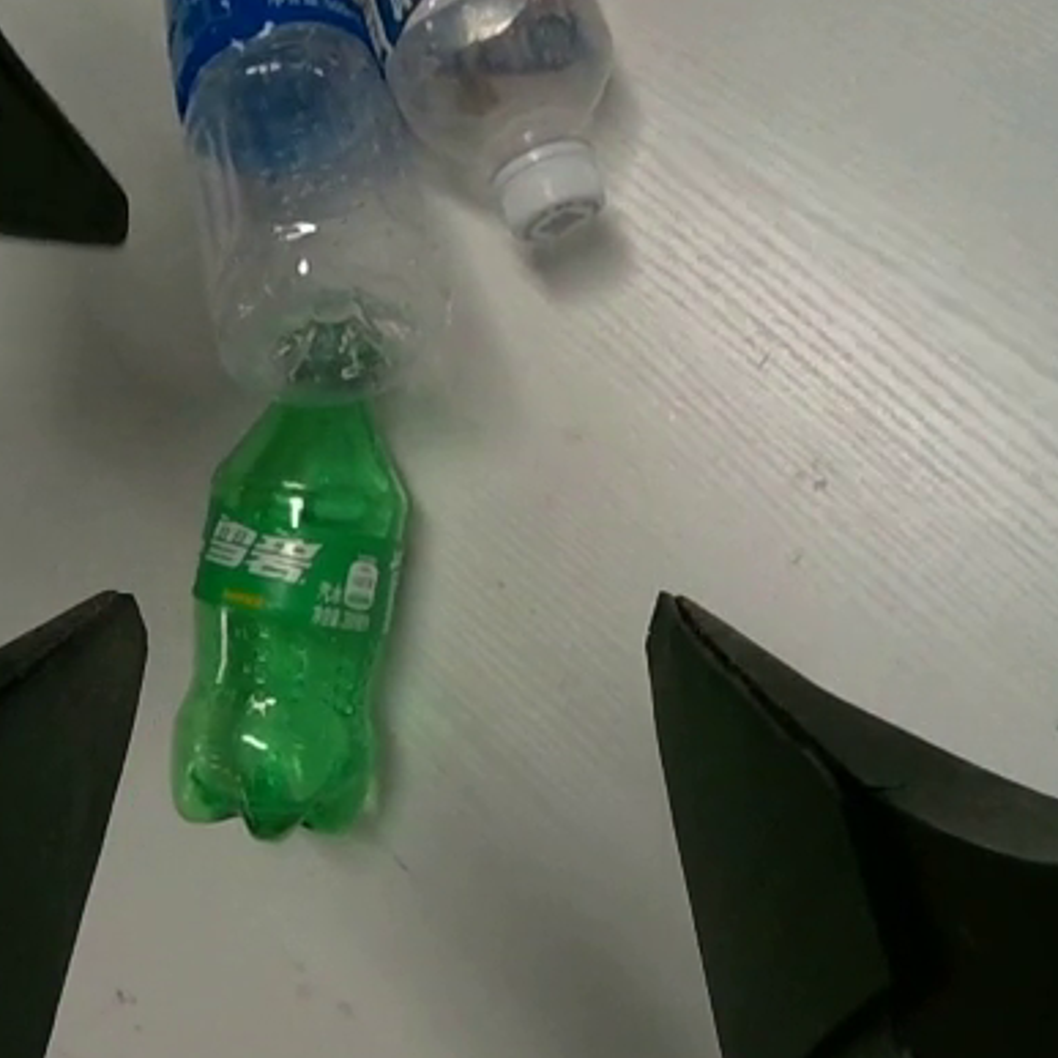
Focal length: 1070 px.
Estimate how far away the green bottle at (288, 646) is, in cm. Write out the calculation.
True size ~ 12.9 cm
Edges: (264, 838), (320, 404)
Apparent size = sqrt((320 - 264)**2 + (838 - 404)**2) = 438 px
Distance from the camera = focal length * true size / apparent size = 1070 * 12.9 / 438 = 31.5 cm
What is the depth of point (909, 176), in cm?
31.2
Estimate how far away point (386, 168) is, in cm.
32.2
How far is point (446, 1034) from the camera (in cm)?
33.9
